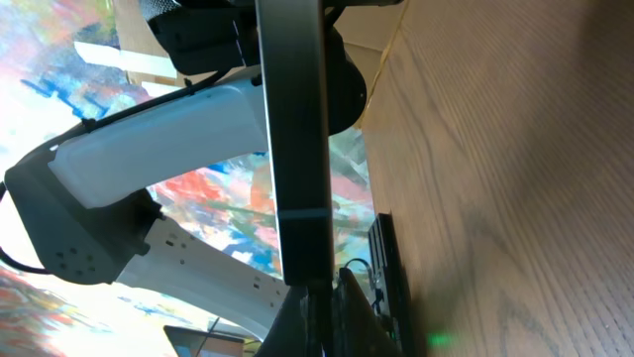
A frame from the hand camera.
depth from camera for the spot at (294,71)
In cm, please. The spot at (294,71) sits about 6.7 centimeters away.
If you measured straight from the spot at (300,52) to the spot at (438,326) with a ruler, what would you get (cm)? I'd say 38.5 centimeters.
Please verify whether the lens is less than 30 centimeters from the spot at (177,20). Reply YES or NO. YES
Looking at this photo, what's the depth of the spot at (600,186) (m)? That's 0.210 meters.
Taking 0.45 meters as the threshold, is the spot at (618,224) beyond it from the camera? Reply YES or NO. NO
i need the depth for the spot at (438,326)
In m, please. Its depth is about 0.363 meters.
